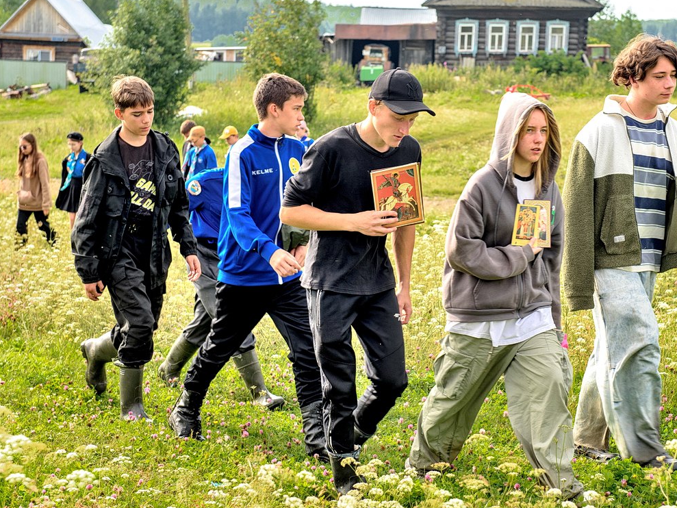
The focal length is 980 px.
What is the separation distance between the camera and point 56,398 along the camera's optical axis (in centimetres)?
676

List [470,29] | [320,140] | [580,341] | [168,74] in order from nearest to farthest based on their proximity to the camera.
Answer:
[320,140] < [580,341] < [168,74] < [470,29]

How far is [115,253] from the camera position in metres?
6.29

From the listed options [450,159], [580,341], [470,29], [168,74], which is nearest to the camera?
[580,341]

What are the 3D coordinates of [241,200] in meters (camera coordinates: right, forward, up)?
(-0.53, 5.44, 0.29)

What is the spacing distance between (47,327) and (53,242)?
4.37 m

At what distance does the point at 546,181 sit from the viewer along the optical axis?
16.3ft

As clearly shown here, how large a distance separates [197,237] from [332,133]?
2.86 metres

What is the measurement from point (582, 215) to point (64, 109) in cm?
3515

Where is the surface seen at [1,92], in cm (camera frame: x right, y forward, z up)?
(-1543, 4660, 744)

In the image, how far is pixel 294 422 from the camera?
6.49 meters

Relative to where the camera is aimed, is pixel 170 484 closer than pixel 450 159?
Yes

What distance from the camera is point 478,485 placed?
4107mm

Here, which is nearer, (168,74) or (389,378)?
(389,378)

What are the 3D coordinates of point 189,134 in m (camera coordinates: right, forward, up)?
(-1.63, 10.98, 1.31)

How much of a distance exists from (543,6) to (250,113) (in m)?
21.0

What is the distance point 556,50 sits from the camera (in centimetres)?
4544

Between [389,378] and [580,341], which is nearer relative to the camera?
[389,378]

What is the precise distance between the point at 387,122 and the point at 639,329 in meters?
1.74

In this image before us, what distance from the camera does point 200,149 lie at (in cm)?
911

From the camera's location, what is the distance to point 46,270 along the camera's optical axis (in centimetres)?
1024

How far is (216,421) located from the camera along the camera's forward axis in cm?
640

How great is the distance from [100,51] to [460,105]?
41.7ft
